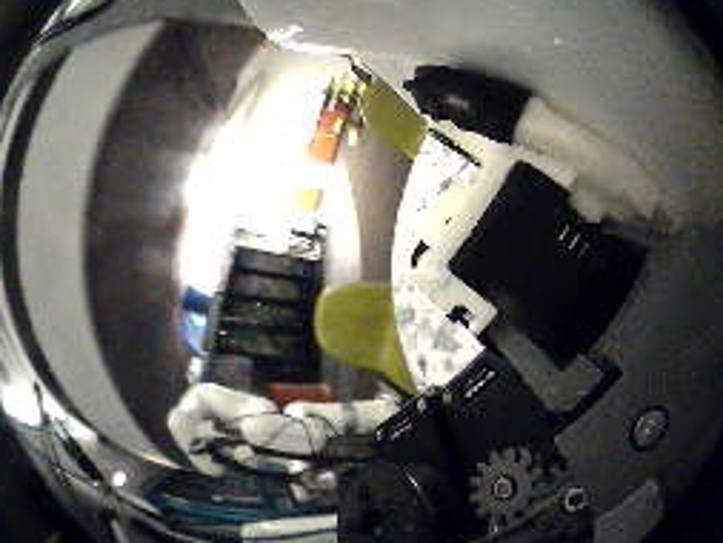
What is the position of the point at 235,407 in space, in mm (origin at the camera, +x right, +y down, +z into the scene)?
(-321, 352, 461)

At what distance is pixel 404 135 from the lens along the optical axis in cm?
115.6

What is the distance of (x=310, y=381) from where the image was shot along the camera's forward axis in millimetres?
3498

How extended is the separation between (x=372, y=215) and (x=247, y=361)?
3104 millimetres

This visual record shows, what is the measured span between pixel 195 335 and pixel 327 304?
359.9cm

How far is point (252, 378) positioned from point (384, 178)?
12.046 feet

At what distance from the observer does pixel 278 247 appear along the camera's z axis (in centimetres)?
422.6

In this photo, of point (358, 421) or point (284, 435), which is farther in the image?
point (358, 421)

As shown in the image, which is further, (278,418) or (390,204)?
(390,204)

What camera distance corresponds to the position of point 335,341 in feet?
3.72

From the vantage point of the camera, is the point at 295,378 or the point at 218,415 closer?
the point at 218,415

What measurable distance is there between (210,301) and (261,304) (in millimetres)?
907

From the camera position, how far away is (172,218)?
6.591ft

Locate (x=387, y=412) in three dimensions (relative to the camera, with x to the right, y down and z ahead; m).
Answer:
(0.077, 0.449, 0.620)

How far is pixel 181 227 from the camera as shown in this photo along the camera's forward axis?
233.1 centimetres

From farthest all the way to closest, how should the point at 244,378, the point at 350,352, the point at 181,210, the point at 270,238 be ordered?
the point at 270,238, the point at 244,378, the point at 181,210, the point at 350,352

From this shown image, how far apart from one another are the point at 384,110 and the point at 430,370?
1.32 meters

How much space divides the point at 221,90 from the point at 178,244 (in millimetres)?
2015

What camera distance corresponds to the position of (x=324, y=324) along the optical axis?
44.25 inches

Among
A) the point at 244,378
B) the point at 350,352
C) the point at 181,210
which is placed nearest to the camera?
the point at 350,352

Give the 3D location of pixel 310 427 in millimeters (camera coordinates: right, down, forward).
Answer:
(-124, 374, 454)

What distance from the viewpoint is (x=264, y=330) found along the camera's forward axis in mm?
3546

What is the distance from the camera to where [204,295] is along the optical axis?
3.25 m
